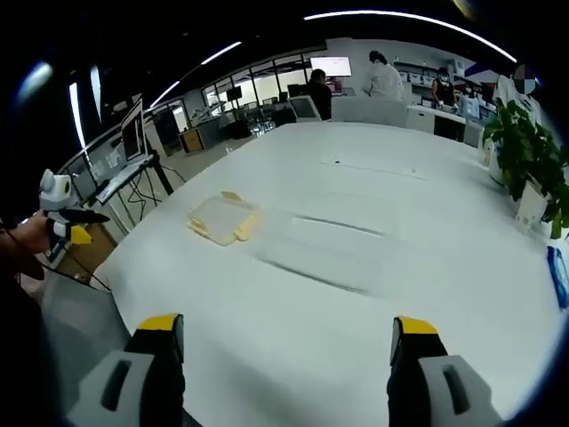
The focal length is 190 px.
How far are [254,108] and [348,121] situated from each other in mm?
4843

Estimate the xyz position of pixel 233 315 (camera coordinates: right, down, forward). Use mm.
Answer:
(-67, 109, 212)

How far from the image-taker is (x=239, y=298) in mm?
231

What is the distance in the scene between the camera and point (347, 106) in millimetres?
862

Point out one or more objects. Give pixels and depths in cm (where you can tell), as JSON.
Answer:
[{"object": "lid", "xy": [222, 219], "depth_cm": 37.4}, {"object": "potted plant", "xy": [529, 151]}]

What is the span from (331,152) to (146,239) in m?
0.594

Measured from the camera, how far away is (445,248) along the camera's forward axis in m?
0.211

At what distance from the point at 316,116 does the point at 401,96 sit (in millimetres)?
1093

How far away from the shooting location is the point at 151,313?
22.3 centimetres

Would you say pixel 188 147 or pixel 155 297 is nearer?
pixel 155 297

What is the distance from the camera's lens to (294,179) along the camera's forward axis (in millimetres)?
445

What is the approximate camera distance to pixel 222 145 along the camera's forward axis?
4.472 meters

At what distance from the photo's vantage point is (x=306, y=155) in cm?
55.9

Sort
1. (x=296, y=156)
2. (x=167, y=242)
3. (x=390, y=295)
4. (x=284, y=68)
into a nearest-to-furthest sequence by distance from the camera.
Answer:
1. (x=390, y=295)
2. (x=167, y=242)
3. (x=296, y=156)
4. (x=284, y=68)

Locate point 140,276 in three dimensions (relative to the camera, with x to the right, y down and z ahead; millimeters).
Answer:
(-302, 98, 292)

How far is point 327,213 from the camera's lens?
0.325 metres

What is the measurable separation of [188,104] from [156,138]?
5.261ft

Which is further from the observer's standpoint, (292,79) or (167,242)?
(292,79)
